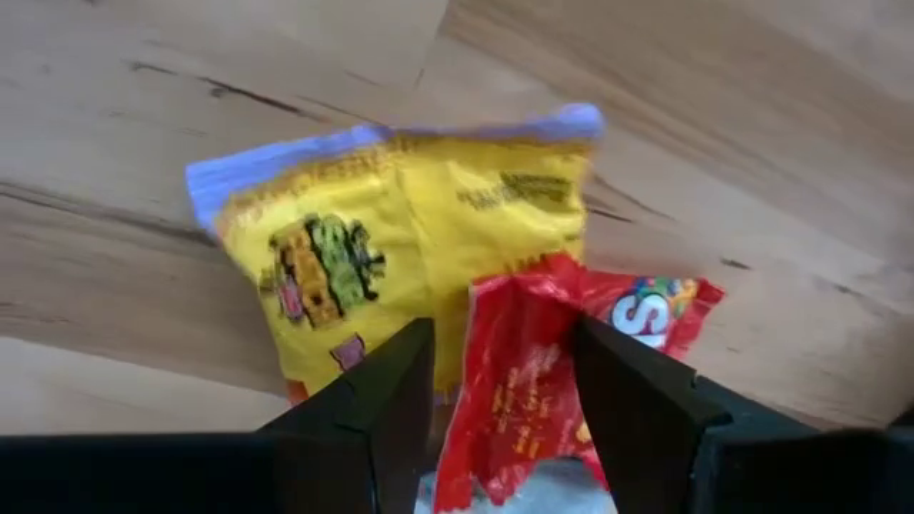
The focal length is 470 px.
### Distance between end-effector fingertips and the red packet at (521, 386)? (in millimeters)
Around 12 mm.

